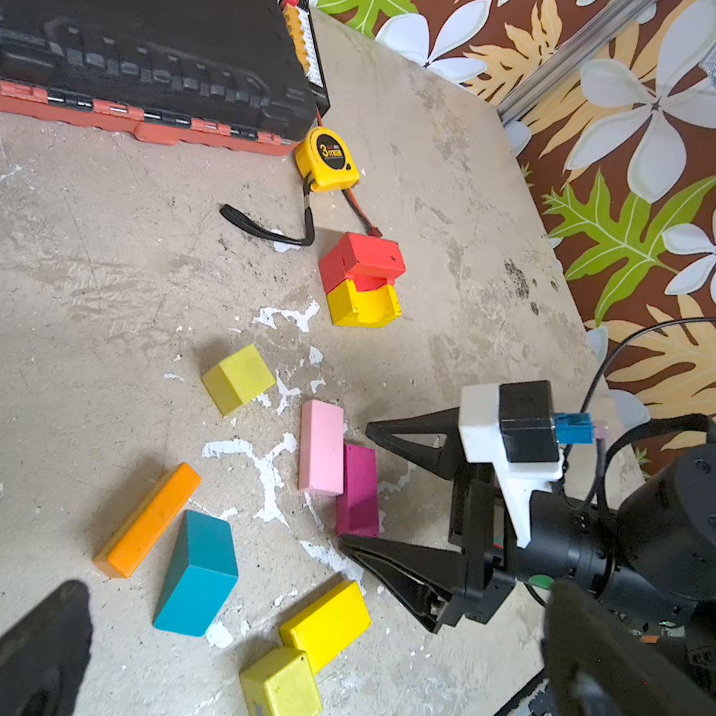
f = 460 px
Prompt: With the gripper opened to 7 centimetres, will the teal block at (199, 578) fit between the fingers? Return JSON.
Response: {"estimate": true}

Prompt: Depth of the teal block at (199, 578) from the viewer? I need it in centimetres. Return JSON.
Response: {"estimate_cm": 24.1}

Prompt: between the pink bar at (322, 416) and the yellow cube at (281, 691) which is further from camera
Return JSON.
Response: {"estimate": "pink bar"}

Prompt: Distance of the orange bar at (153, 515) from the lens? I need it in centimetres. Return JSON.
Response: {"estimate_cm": 23.4}

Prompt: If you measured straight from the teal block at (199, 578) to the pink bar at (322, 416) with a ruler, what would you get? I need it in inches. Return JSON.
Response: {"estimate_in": 5.3}

